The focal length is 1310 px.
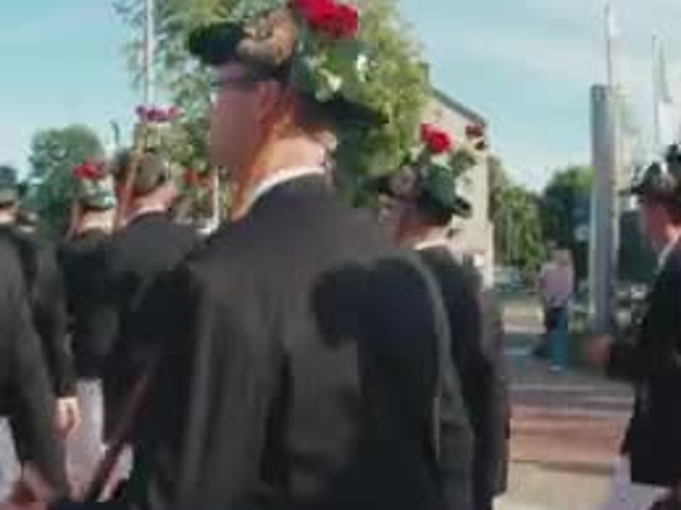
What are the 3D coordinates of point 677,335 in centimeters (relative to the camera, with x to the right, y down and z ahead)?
(115, 28, 458)

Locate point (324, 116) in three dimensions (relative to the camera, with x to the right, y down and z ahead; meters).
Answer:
(-0.04, -0.30, 2.87)

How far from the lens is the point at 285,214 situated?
2709 mm

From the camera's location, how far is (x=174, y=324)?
251cm

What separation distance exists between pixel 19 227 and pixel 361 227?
600cm

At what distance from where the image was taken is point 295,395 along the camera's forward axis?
2560 mm

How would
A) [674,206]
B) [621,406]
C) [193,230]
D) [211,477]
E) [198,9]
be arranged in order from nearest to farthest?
[211,477]
[674,206]
[193,230]
[621,406]
[198,9]

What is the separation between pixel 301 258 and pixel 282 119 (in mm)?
373

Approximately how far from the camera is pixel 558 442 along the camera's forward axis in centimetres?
1257

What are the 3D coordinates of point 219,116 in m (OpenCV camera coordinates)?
(-0.27, -0.30, 2.88)

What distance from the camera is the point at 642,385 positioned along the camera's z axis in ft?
15.8

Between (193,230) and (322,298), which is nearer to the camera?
(322,298)

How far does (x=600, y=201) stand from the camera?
17752 mm

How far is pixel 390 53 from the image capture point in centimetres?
3513

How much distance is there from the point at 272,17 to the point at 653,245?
270cm

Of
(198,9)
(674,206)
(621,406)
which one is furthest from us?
(198,9)

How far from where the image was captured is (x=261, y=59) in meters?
2.82

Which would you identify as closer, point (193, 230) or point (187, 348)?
point (187, 348)

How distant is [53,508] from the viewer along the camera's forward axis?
2652mm

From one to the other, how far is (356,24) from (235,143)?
386 mm

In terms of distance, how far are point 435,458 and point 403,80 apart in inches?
1284

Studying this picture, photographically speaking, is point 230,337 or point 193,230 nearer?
point 230,337

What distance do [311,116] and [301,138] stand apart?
0.05 m
